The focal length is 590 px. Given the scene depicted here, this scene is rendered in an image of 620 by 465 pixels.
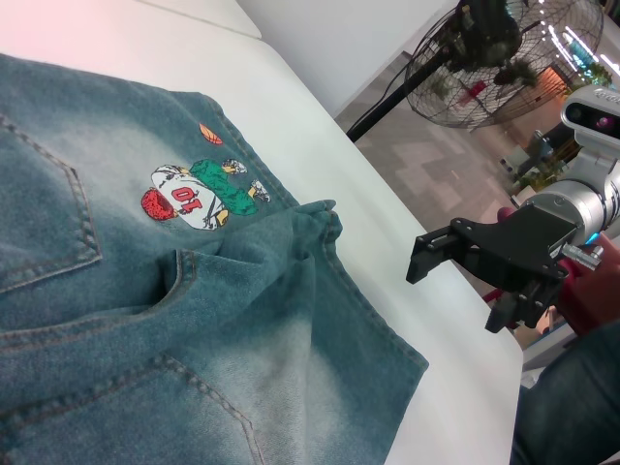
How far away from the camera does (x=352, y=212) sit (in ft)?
2.269

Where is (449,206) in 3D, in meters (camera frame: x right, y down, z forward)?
(1.022, -0.199, 4.130)

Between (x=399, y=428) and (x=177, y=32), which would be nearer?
(x=399, y=428)

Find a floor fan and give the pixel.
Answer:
[484,49]

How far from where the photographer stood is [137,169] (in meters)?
0.385

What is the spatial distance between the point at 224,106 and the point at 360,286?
0.235m

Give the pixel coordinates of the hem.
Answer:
(378,310)

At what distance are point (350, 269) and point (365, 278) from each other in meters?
0.025

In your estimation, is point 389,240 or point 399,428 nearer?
point 399,428

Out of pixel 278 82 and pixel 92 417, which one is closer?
pixel 92 417

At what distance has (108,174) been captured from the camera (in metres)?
0.357

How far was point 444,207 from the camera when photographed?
4.012m

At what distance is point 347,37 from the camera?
0.923 metres

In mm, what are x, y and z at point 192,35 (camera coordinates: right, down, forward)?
(-128, -231, 685)

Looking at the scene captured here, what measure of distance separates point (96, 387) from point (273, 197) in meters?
0.296

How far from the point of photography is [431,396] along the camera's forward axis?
0.527 m

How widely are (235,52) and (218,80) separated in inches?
4.92

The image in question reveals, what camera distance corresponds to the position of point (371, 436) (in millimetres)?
401

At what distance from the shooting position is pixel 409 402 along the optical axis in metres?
0.492
